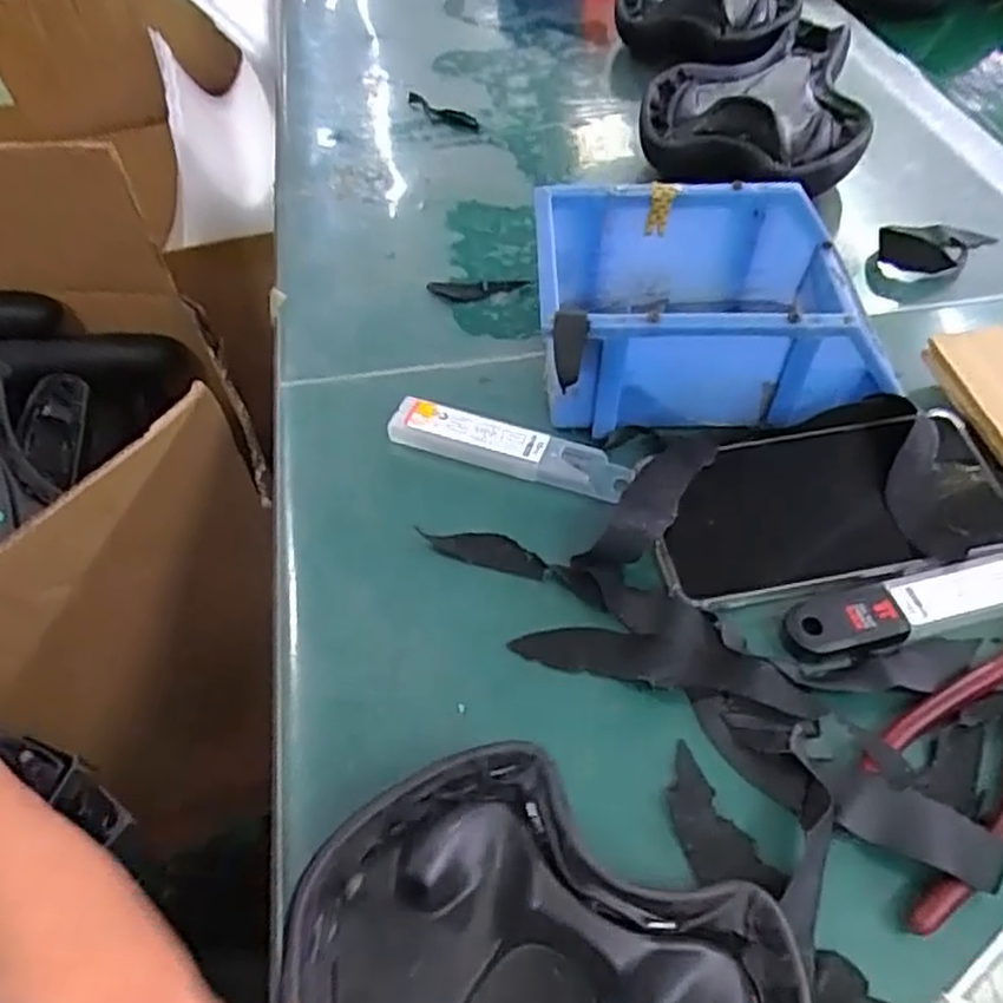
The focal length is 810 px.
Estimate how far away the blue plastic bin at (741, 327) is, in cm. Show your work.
Edge pixels: (545, 376), (896, 376)
Physical size ≈ 18.3 cm
Apparent size = 896 − 545 = 351 px
Distance from the camera = focal length × physical size / apparent size = 810 × 18.3 / 351 = 42.2 cm
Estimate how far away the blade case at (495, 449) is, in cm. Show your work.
Edge pixels: (390, 417), (628, 482)
Physical size ≈ 12.3 cm
Apparent size = √((628 − 390)² + (482 − 417)²) = 247 px
Distance from the camera = focal length × physical size / apparent size = 810 × 12.3 / 247 = 40.3 cm
